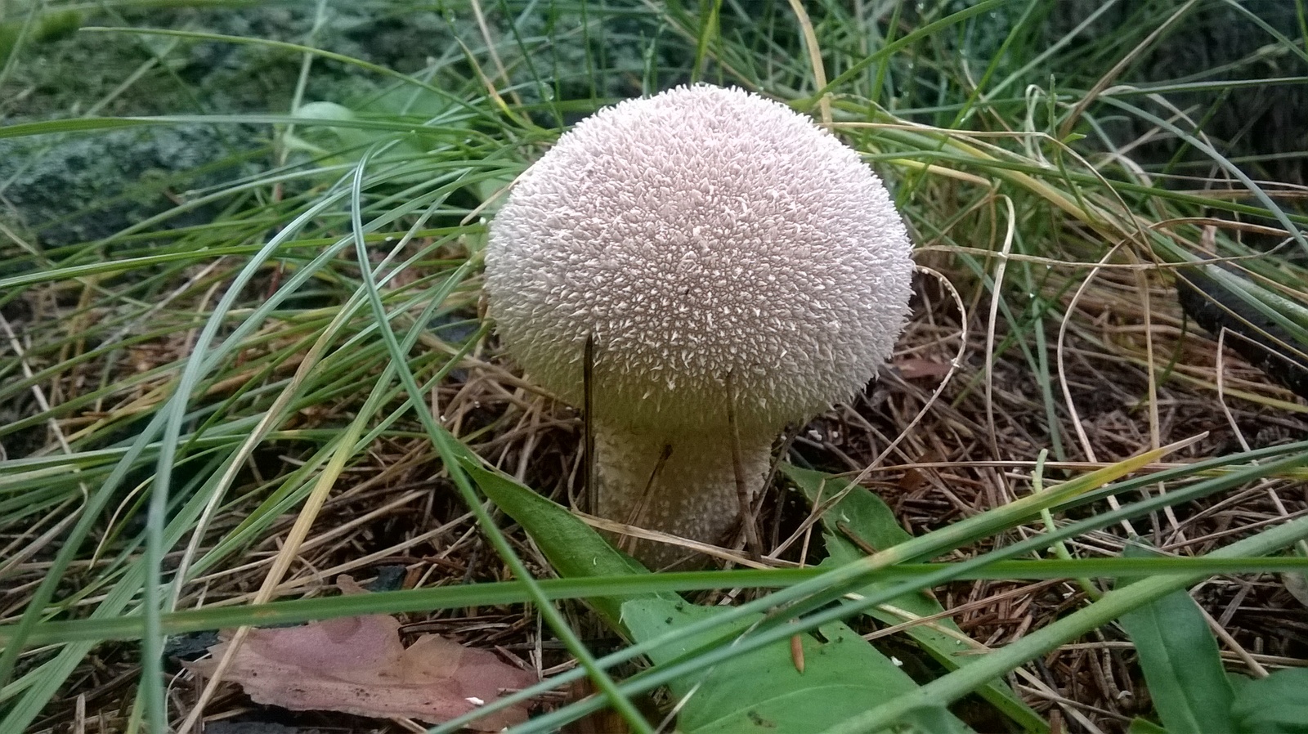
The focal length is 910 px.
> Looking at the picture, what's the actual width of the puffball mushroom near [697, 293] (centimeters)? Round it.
Somewhere near 6 cm.
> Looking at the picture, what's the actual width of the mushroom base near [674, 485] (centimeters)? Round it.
Somewhere near 2 cm.
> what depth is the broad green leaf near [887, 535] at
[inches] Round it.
Depth: 5 in.
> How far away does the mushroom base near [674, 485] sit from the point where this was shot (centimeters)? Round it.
Around 13 cm.
